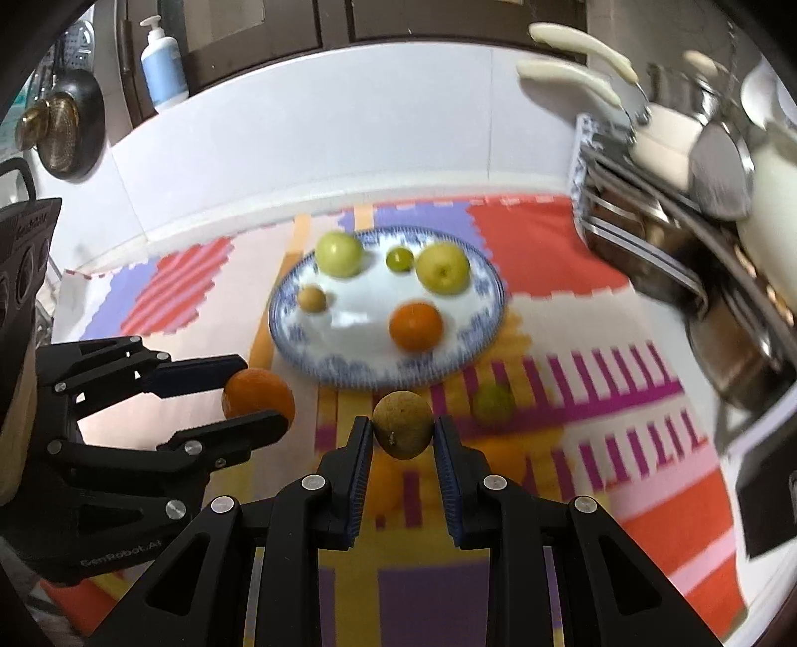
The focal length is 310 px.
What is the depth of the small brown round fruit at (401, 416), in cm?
12.4
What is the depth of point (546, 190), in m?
0.374
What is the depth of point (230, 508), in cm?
6.3
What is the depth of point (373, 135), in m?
0.332
